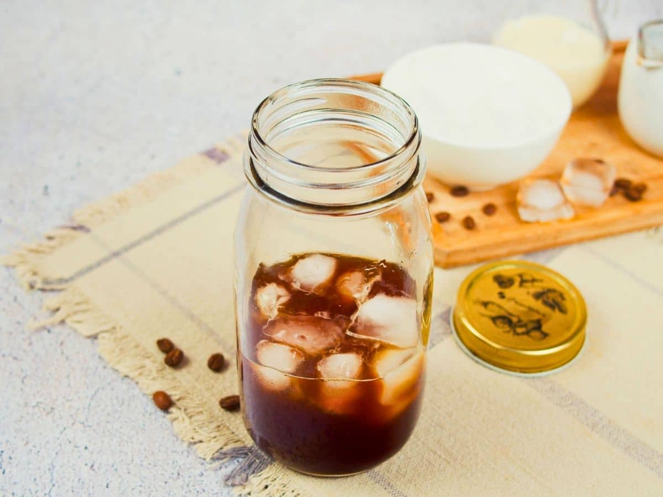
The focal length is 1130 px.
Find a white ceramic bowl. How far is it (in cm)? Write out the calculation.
Pixel: (481, 110)
Endpoints: (385, 72), (557, 139)
Span in pixels = sqrt((557 - 385)^2 + (139 - 72)^2) = 185 px
Physical span: about 11.1 cm
Distance = focal length * physical span / span in pixels = 1130 * 11.1 / 185 = 67.8 cm
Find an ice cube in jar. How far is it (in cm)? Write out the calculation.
Pixel: (305, 332)
Endpoints: (264, 328), (342, 337)
Span in pixels = sqrt((342 - 264)^2 + (337 - 328)^2) = 79 px
Physical span: about 3.4 cm
Distance = focal length * physical span / span in pixels = 1130 * 3.4 / 79 = 48.6 cm
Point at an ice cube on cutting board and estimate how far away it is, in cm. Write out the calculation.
Pixel: (542, 201)
Endpoints: (517, 194), (573, 211)
Span in pixels = sqrt((573 - 517)^2 + (211 - 194)^2) = 59 px
Physical span: about 3.4 cm
Distance = focal length * physical span / span in pixels = 1130 * 3.4 / 59 = 65.1 cm
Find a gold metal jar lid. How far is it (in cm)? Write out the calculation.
Pixel: (520, 317)
Endpoints: (456, 304), (583, 332)
Span in pixels = sqrt((583 - 456)^2 + (332 - 304)^2) = 130 px
Physical span: about 6.9 cm
Distance = focal length * physical span / span in pixels = 1130 * 6.9 / 130 = 60.0 cm
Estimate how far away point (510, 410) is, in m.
0.575
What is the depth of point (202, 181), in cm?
71.5
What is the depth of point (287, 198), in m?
0.469
